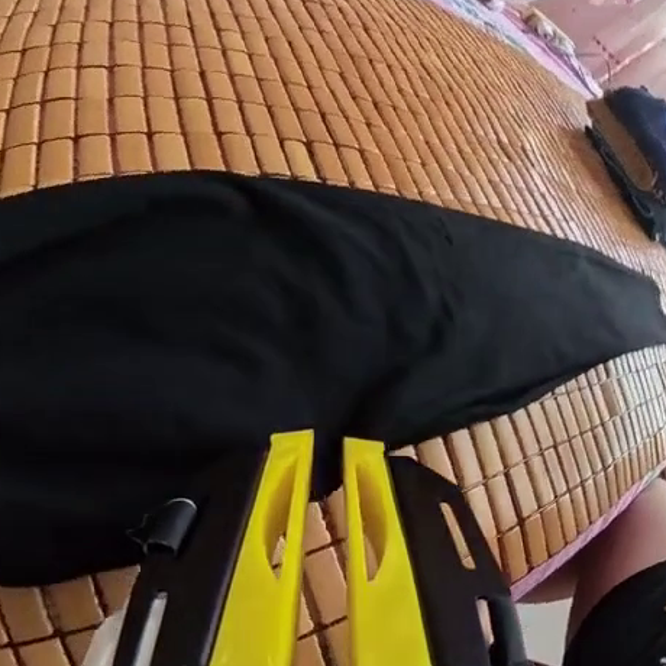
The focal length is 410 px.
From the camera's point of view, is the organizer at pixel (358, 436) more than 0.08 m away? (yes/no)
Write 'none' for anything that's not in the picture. none
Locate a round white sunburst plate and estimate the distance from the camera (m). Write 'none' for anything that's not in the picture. none
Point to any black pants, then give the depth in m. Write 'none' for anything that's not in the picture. (125, 364), 0.16 m
